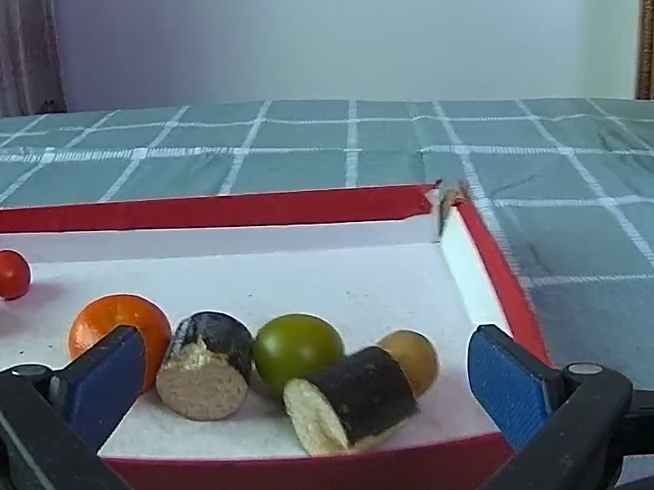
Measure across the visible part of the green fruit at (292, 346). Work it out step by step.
Physical size: about 3.4 cm
Edges: (255, 370), (330, 324)
Apparent size = sqrt((330 - 255)^2 + (370 - 324)^2) = 88 px
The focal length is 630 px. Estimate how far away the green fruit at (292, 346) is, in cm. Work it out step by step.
Depth = focal length * physical size / apparent size = 630 * 3.4 / 88 = 24.3 cm
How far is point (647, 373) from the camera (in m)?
0.232
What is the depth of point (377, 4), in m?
1.107
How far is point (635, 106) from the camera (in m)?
0.625
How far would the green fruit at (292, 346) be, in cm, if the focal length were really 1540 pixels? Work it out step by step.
Depth = focal length * physical size / apparent size = 1540 * 3.4 / 88 = 59.5 cm
